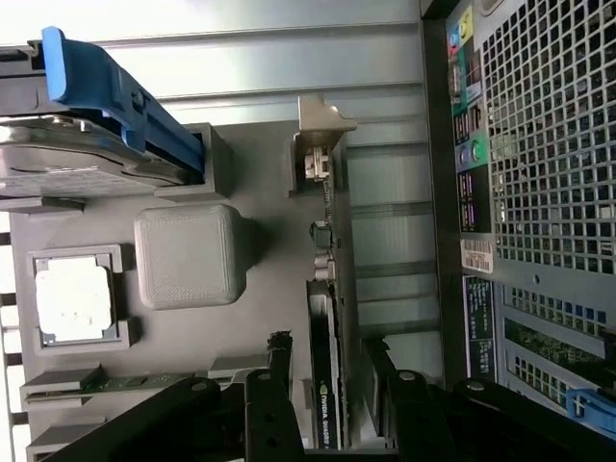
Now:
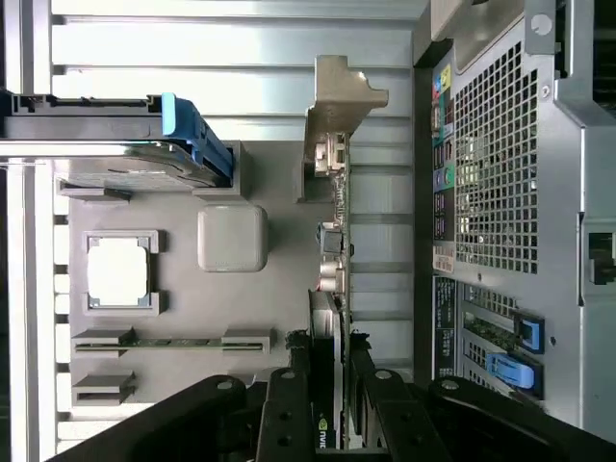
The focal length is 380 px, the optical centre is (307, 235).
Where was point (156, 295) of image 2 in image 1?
[124, 323]
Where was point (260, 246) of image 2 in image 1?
[230, 267]
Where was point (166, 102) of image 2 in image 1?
[49, 46]
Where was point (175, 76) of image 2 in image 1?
[129, 53]
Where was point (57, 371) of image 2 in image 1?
[12, 423]
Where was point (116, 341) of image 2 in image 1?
[78, 386]
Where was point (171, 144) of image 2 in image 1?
[81, 121]
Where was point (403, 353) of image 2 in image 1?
[431, 371]
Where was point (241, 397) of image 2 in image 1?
on the gripper
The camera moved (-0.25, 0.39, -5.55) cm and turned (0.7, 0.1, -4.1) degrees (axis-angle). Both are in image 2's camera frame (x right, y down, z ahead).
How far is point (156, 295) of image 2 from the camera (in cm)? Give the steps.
Same point in image 1: (124, 323)
Lens distortion: small
Corrected for the turn = (124, 323) rotated by (-0.7, -0.1, 4.1) degrees = (117, 315)
Parallax in x = 117 - 156 = -39 px
Pixels from centre = 117 - 307 = -190 px
Depth = (focal length × move right - pixels from centre × move ahead) / parallax = (380 × (-0.25) - (-190) × (-5.55)) / (-39) = (-95 - 1054.5) / (-39) = -1149.5 / (-39) = 29.5 cm
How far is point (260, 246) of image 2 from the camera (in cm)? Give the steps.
Same point in image 1: (230, 267)
Lens distortion: small
Corrected for the turn = (230, 267) rotated by (-0.7, -0.1, 4.1) degrees = (227, 266)
Parallax in x = 227 - 260 = -33 px
Pixels from centre = 227 - 307 = -80 px
Depth = (focal length × move right - pixels from centre × move ahead) / parallax = (380 × (-0.25) - (-80) × (-5.55)) / (-33) = (-95 - 444) / (-33) = -539 / (-33) = 16.3 cm
